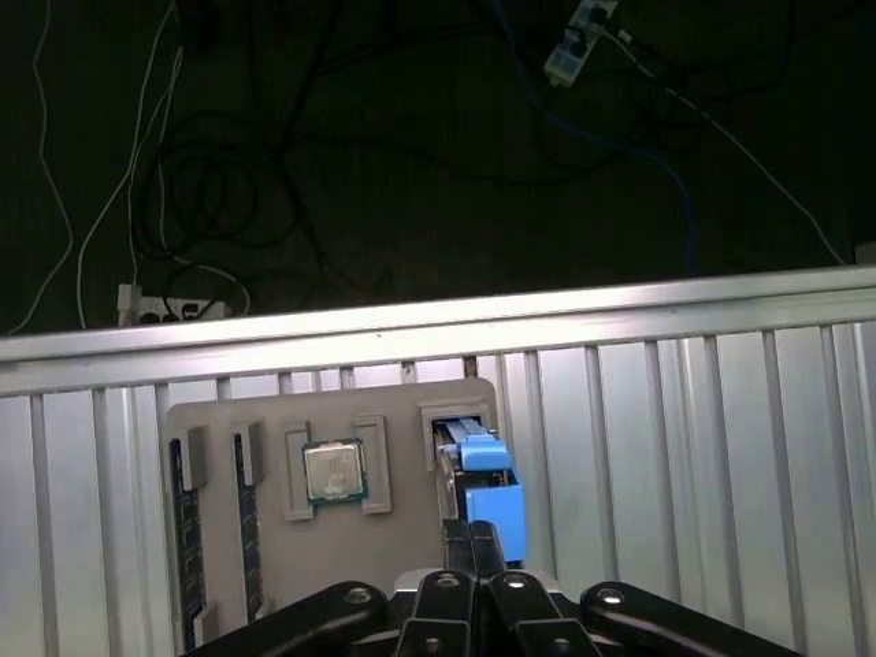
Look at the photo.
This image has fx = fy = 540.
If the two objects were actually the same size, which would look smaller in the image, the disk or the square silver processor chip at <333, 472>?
The square silver processor chip.

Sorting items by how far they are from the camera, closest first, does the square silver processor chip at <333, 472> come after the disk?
Yes.

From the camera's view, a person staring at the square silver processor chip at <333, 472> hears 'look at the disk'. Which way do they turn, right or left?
Right.

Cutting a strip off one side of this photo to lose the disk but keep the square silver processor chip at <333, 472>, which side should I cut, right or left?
Right.

